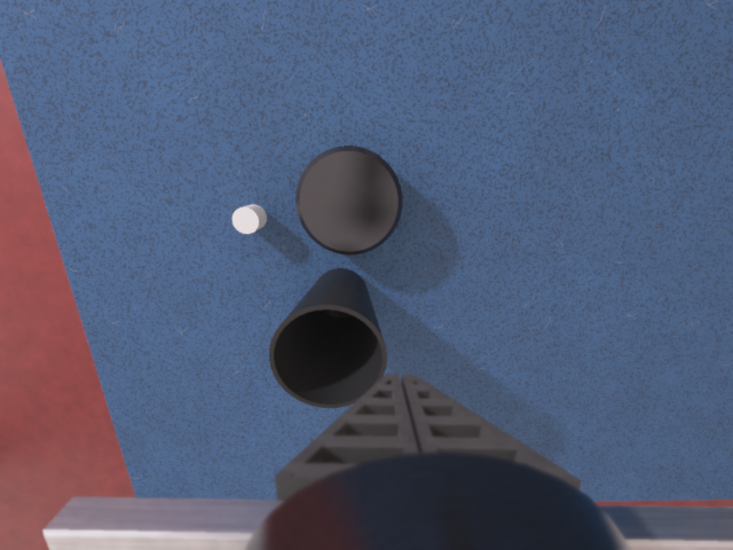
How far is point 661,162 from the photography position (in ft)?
0.912

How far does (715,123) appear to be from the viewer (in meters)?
0.269

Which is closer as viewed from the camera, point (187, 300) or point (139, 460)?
point (187, 300)

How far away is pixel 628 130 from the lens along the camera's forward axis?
10.64 inches

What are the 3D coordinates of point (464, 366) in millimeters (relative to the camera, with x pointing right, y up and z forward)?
(102, -95, 338)

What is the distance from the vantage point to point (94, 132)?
0.881 feet

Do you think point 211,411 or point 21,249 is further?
point 21,249

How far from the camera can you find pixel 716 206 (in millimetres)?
290

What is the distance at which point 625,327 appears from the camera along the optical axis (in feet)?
1.068

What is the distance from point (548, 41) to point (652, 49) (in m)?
0.083

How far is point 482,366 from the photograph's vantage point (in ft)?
1.110

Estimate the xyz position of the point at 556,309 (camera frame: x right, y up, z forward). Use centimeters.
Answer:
(18.7, -3.5, 31.9)

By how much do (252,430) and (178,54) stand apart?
0.363m

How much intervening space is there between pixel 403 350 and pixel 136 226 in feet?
0.908

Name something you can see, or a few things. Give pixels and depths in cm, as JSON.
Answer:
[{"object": "cap", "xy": [249, 219], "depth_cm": 26.7}, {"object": "can", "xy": [348, 199], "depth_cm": 25.2}, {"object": "cup", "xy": [330, 343], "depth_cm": 27.6}]

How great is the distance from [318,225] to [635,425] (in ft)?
1.352

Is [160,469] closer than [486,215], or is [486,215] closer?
[486,215]

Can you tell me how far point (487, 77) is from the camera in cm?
25.8
